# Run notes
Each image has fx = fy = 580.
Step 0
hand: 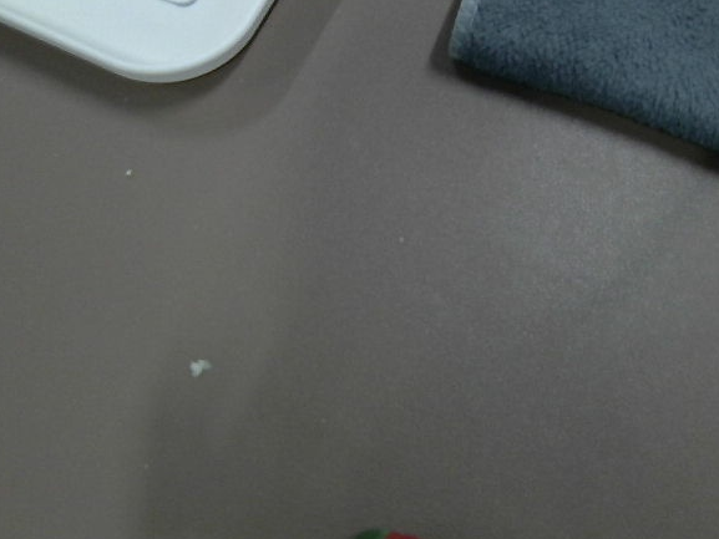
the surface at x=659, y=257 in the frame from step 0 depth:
182 mm
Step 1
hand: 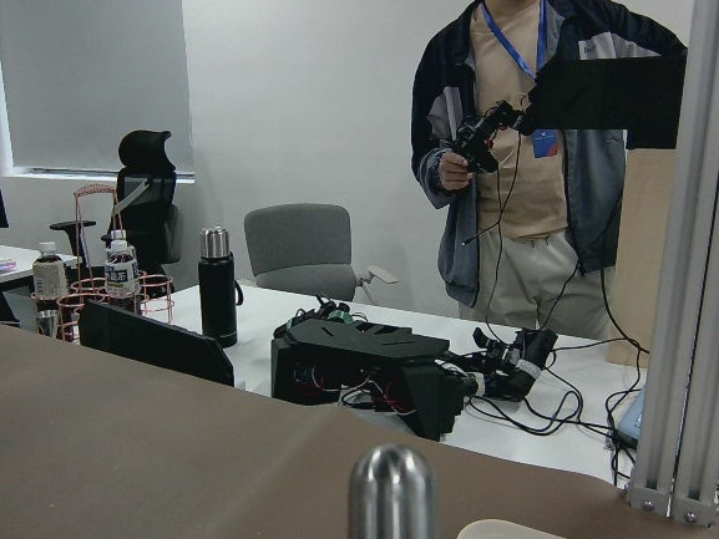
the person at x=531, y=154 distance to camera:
1356 mm
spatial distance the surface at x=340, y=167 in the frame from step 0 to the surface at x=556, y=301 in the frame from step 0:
80 mm
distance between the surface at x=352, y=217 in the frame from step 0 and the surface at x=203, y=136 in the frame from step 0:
58 mm
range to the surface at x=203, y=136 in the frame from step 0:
193 mm
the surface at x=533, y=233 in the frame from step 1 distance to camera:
1396 mm
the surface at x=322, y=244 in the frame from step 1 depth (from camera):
2269 mm
